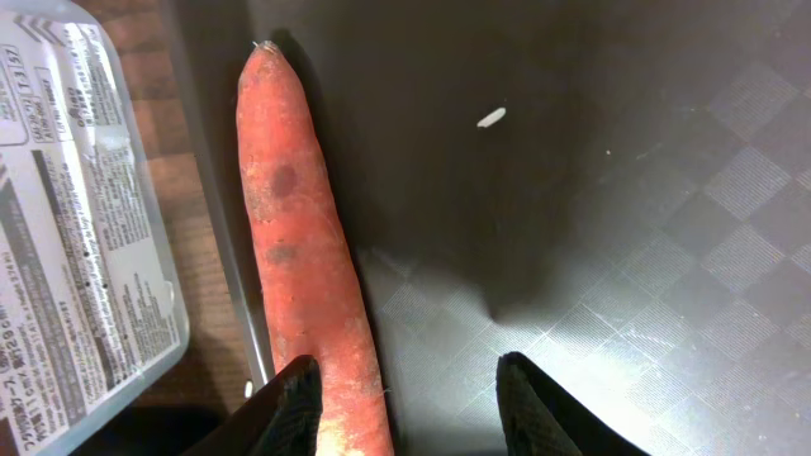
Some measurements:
Need depth of the orange carrot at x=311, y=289 from the camera. Give it in millimetres. Answer: Around 96 millimetres.
Relative to my fingertips, how far to the side is the orange carrot, in millimetres? Answer: 22 millimetres left.
